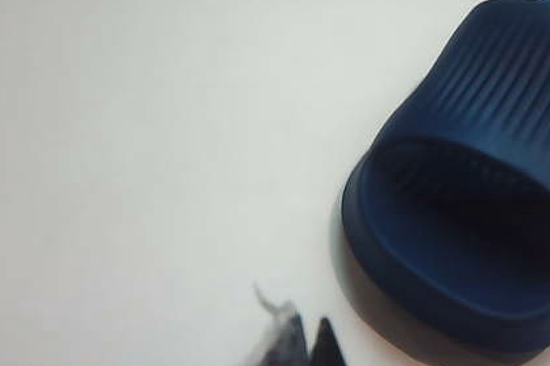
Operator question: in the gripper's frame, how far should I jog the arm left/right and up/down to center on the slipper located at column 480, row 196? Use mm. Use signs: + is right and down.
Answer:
[56, 77]
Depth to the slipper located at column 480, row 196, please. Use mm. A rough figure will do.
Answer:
250
